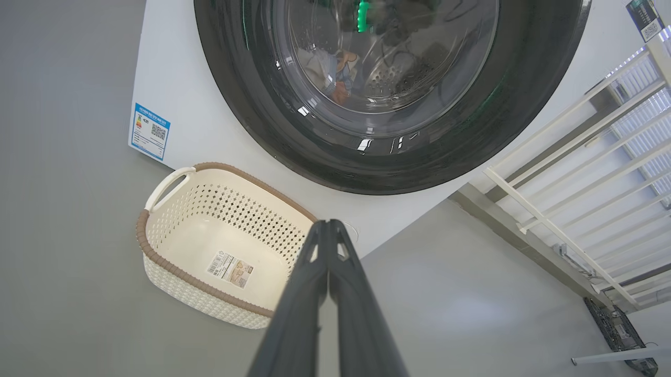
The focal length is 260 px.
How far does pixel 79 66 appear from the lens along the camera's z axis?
56.6 cm

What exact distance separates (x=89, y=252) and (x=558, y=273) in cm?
215.8

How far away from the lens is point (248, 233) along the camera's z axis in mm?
540

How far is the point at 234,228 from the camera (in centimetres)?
53.0

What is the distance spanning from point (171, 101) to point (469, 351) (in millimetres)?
954

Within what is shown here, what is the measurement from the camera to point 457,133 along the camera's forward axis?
359 millimetres

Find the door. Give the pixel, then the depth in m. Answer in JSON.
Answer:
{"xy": [409, 162], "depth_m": 0.396}

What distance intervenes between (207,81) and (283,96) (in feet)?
0.418

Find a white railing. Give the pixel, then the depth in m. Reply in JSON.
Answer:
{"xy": [576, 173], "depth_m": 1.277}

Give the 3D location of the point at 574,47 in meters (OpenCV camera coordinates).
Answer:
(0.273, -0.154, 0.269)

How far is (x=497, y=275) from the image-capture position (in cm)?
113.4

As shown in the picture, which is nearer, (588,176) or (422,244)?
(422,244)

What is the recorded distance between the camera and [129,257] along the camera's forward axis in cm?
40.6

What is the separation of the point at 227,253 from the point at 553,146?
1.589 meters

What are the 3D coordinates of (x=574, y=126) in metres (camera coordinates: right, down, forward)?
(1.176, -0.278, 1.181)

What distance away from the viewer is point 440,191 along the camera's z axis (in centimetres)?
47.5

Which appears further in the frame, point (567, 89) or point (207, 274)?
point (207, 274)

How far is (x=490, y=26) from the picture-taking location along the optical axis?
0.305 metres

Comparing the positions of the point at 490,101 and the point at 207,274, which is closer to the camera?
the point at 490,101
